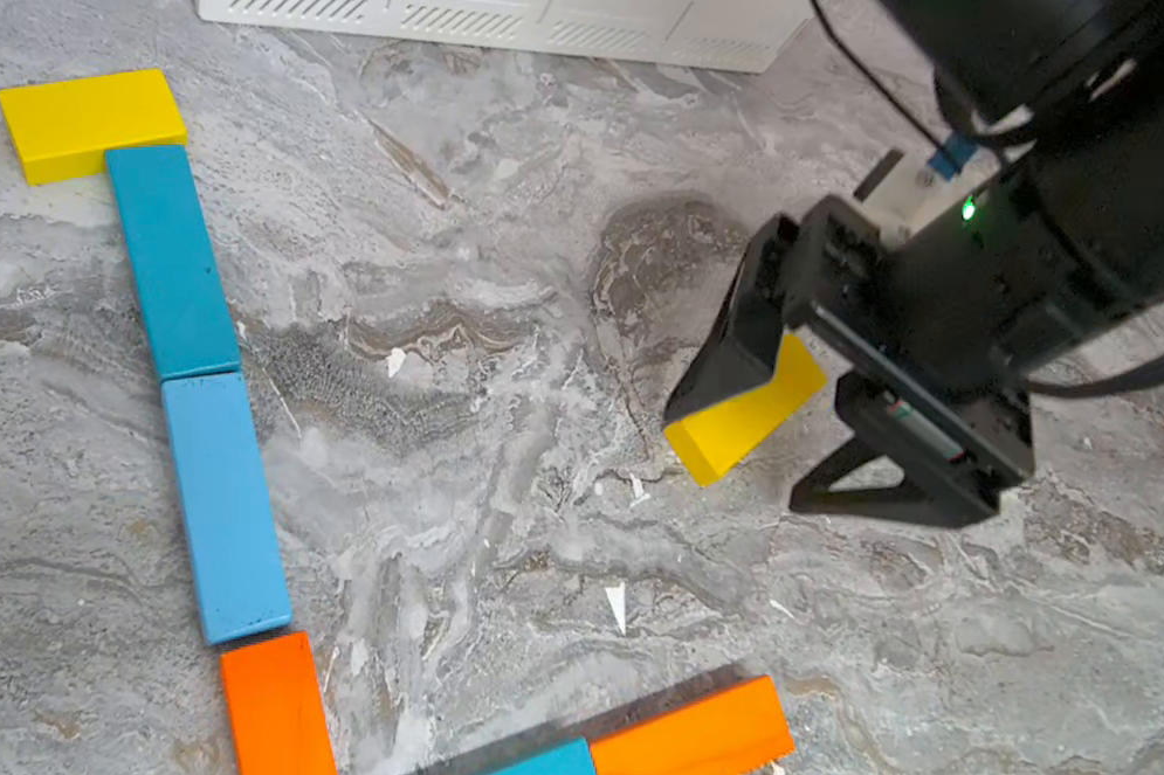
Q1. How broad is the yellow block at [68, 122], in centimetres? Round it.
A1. approximately 3 cm

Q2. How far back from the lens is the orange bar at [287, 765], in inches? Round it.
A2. approximately 10 in

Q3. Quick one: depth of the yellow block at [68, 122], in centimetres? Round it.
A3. approximately 29 cm

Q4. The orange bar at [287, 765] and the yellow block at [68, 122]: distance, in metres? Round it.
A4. approximately 0.23 m

